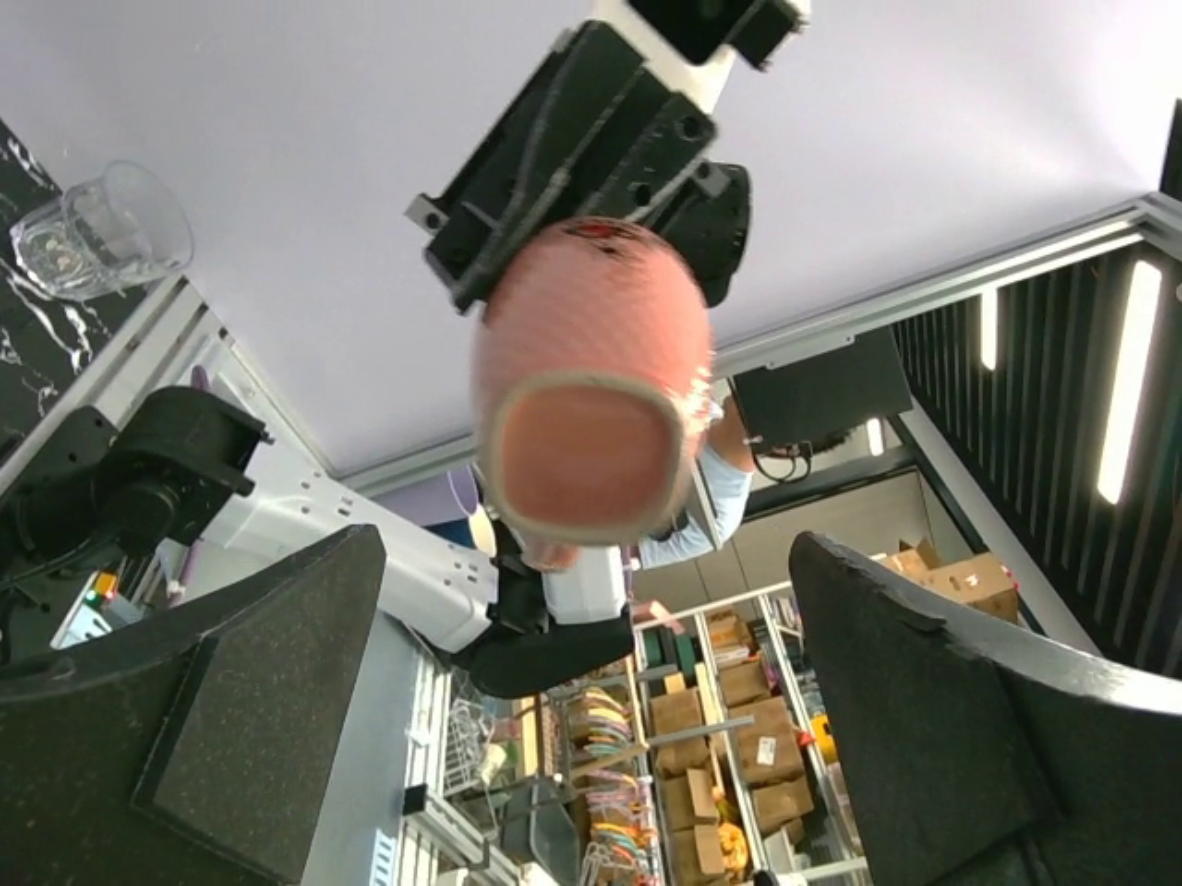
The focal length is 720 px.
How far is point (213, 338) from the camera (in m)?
0.702
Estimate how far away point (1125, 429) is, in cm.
277.2
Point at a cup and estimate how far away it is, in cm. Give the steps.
Location: (117, 231)
Edge pixels: (36, 283), (174, 200)
Span in the image = sqrt((174 - 36)**2 + (283 - 200)**2) = 161 px
Physical span ~ 11.3 cm
Depth = focal length * physical span / span in the image = 720 * 11.3 / 161 = 50.5 cm
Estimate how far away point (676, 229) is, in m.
0.339
